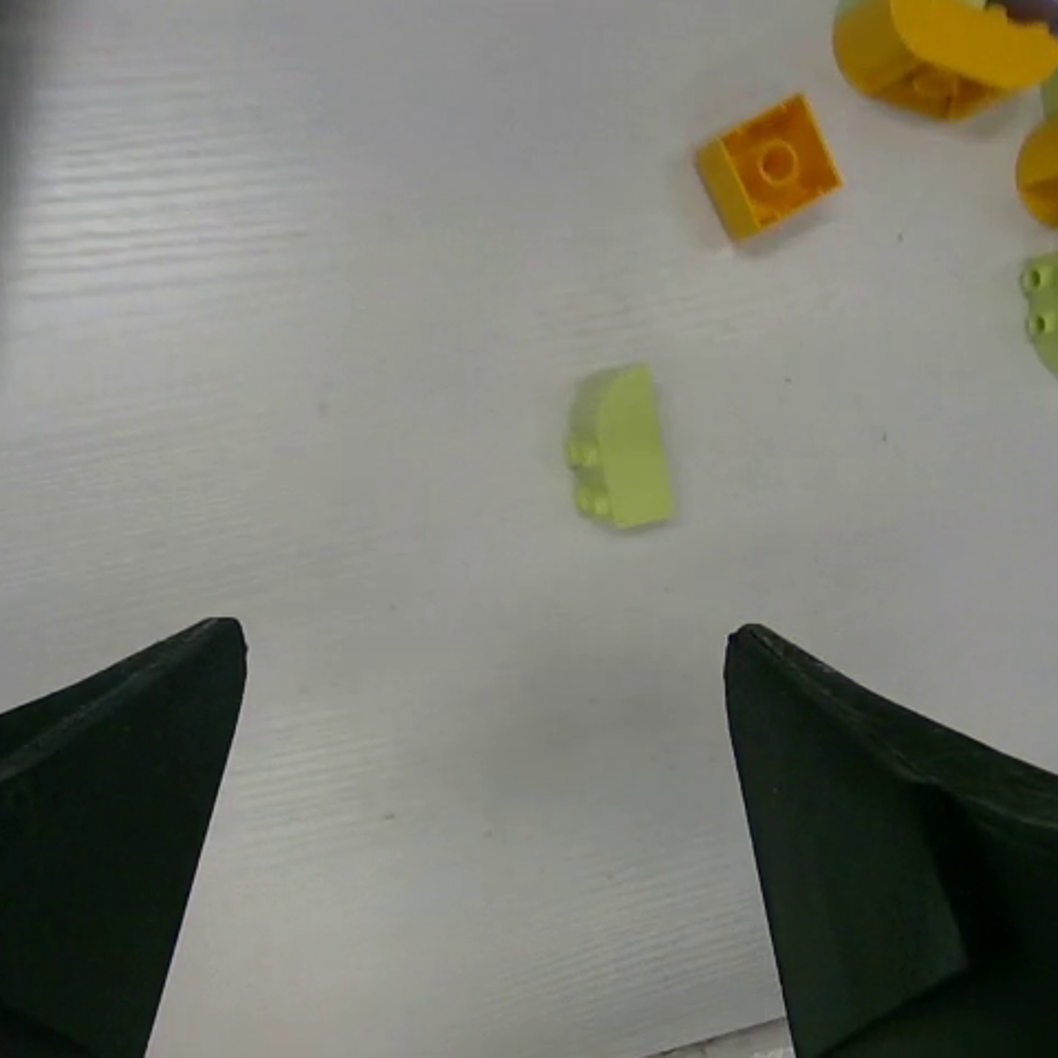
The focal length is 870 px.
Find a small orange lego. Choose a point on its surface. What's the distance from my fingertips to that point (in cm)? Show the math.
Where the fingertips would meet: at (477, 640), depth ≈ 14.9 cm
Small orange lego: at (770, 166), depth ≈ 27.9 cm
Forward = object depth - fingertip depth = 27.9 - 14.9 = 13.0 cm
Right of the fingertips ≈ 9.1 cm
Down from the fingertips ≈ -13.9 cm
Distance = sqrt(forward^2 + right^2 + down^2) = sqrt(13.0^2 + 9.1^2 + (-13.9)^2) = 21.1 cm
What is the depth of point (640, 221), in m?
0.286
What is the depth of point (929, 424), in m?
0.316
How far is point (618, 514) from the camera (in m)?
0.270
